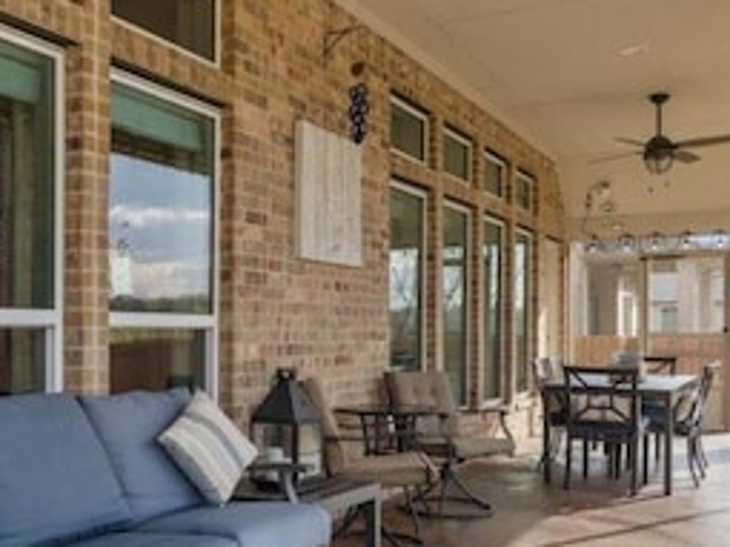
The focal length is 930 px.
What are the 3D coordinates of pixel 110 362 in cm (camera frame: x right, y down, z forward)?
(-109, 38, 385)

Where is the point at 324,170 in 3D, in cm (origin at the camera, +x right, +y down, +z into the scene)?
(-25, -59, 540)

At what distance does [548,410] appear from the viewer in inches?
274

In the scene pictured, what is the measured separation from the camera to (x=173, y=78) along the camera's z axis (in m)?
4.19

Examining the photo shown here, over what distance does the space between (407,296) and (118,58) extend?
137 inches

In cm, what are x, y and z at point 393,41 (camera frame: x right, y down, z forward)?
(18, -158, 647)

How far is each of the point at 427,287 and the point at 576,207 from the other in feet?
15.2

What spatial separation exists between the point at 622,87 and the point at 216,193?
4513 millimetres

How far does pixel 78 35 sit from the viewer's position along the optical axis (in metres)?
3.54

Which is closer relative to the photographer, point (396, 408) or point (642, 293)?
point (396, 408)

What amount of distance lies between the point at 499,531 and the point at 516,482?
163 cm

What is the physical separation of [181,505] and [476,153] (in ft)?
17.9

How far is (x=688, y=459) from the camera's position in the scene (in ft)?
24.9

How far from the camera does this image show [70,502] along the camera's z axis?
2785 mm

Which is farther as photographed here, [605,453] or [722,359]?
[722,359]

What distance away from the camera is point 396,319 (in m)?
6.68

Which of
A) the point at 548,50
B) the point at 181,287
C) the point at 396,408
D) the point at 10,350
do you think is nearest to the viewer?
the point at 10,350

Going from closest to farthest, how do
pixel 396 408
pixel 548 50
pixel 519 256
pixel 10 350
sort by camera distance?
1. pixel 10 350
2. pixel 396 408
3. pixel 548 50
4. pixel 519 256

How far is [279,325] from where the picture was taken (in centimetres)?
500

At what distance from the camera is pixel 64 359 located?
3549 millimetres

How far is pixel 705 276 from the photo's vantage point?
11136 mm

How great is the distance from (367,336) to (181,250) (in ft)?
6.36

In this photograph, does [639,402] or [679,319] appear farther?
[679,319]
